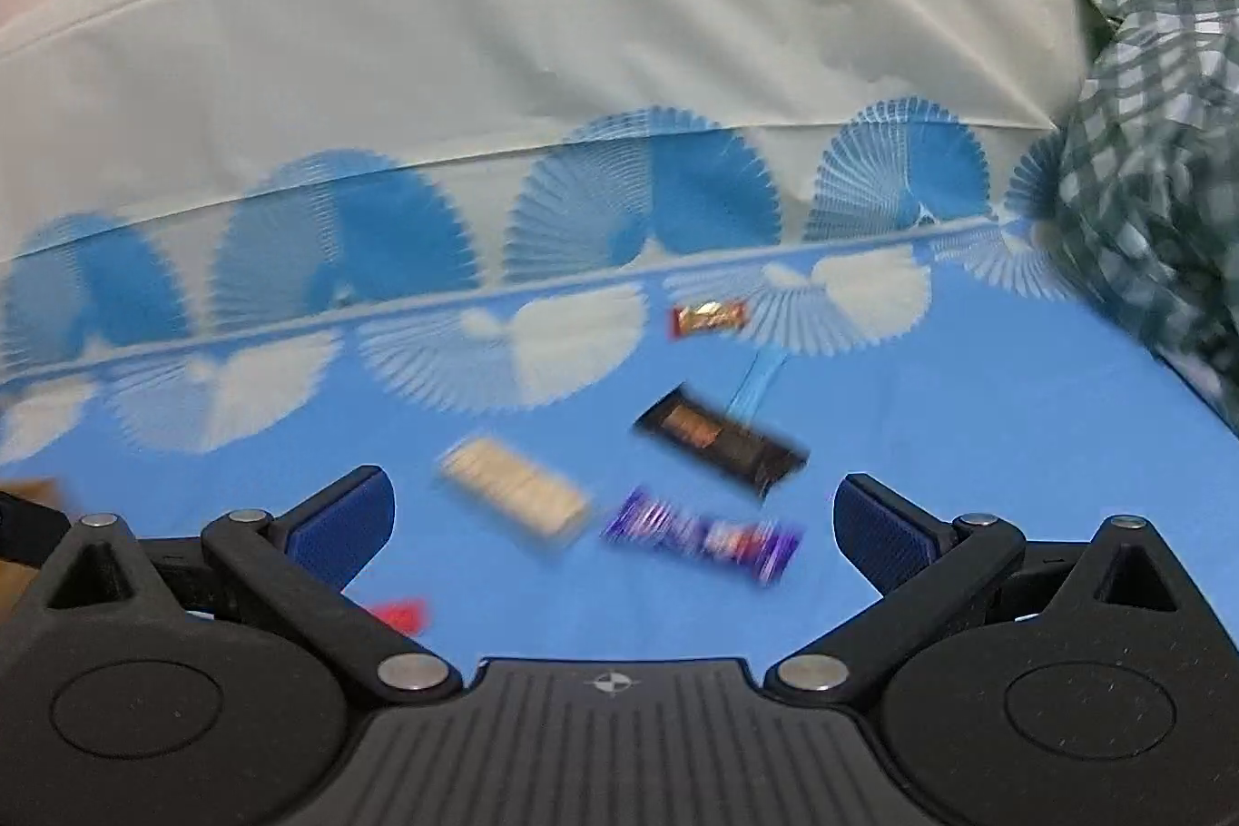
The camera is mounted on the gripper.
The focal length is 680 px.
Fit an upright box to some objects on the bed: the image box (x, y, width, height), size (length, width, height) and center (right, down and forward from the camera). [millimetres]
- purple candy bar: [603, 488, 198, 97], [116, 31, 21], [50, 79, 414] mm

